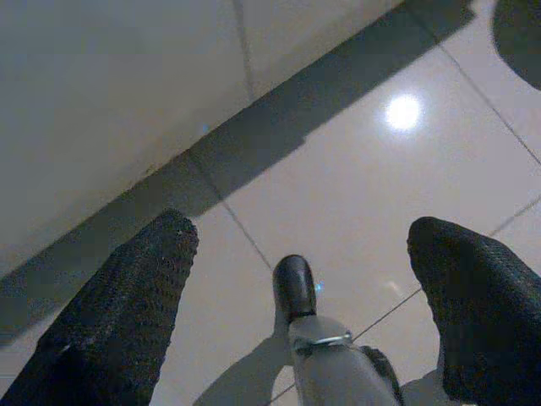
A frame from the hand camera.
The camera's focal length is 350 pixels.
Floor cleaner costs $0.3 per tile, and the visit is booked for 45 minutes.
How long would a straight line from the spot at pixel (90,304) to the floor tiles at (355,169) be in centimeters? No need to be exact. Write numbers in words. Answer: sixty-five centimetres
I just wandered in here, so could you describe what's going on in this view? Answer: The camera looks down at a pale, glossy tiled floor beside a light-coloured wall or panel, with a bright light reflected in the floor. Two dark, textured gripper fingers reach in from the lower corners, and between them is a grey part with a rounded black tip. A dark rounded shape sits at the top right, and shadows fall along the base of the wall.
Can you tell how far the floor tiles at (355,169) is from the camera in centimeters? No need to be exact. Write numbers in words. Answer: sixty-eight centimetres
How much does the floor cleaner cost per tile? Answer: $0.3 per tile
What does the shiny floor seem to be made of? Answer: Polished ceramic or porcelain tile
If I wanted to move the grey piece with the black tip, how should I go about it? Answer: Gently, after checking whether it's attached
